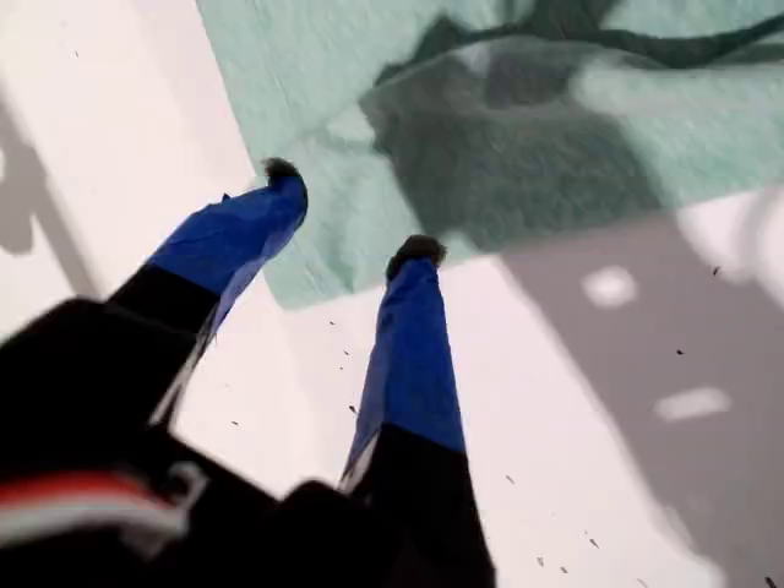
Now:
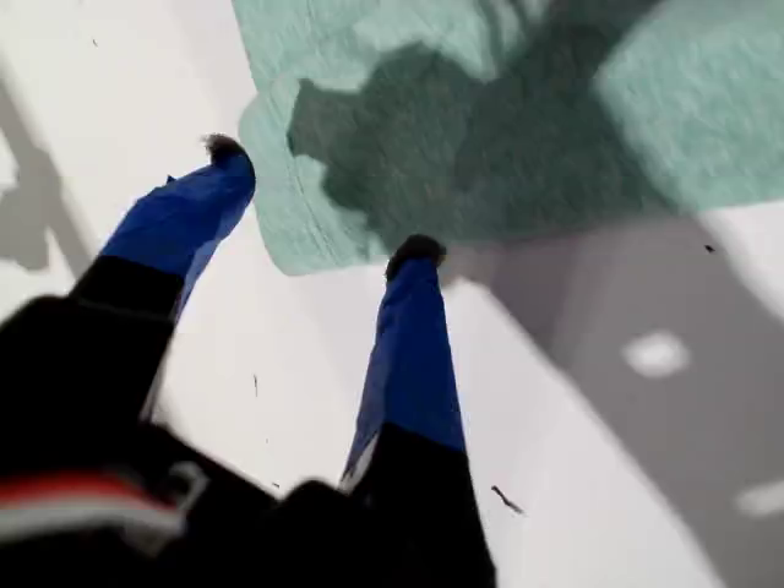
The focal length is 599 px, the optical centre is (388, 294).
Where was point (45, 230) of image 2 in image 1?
[31, 216]
